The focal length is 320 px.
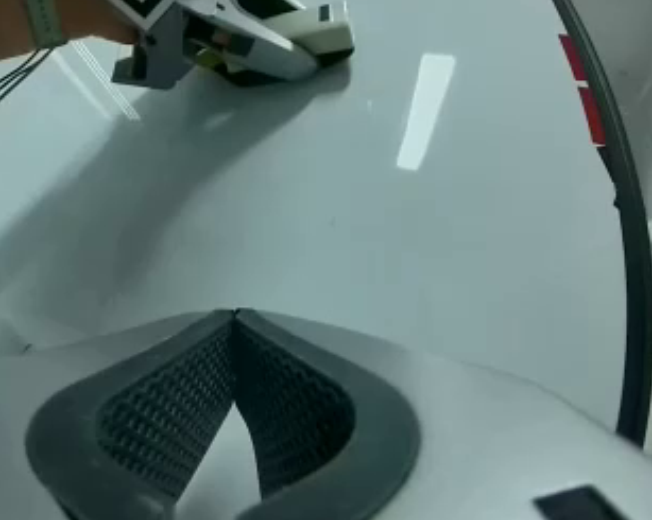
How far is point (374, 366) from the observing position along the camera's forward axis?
0.08 m

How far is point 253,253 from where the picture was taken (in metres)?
0.20

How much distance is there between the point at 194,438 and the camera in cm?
9.1

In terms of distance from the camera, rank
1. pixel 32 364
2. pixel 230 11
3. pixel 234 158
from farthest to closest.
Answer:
pixel 234 158
pixel 230 11
pixel 32 364

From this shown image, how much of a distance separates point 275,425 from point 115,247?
0.638 ft

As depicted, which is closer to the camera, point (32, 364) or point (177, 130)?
point (32, 364)

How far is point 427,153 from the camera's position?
0.680 ft

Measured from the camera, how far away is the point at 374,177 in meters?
0.21

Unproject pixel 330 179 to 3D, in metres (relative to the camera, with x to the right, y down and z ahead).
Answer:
(0.004, -0.052, 0.210)

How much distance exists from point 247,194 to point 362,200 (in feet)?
0.26

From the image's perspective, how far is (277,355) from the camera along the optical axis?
8.8 centimetres

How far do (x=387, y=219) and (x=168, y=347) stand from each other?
14.8cm

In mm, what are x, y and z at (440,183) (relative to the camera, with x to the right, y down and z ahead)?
(73, -44, 200)

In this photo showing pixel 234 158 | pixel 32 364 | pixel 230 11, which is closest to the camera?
pixel 32 364

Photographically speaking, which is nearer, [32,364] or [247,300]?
[32,364]

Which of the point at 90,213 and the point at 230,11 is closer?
the point at 230,11

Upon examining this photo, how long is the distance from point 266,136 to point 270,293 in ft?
0.39

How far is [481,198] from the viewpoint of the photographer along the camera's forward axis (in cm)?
19.4

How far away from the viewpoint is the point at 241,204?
8.42 inches

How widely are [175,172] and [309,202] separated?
11.4cm

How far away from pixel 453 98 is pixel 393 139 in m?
0.06

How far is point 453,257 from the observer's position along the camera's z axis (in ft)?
0.61

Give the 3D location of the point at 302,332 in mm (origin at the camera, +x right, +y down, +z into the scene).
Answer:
(-6, 21, 96)
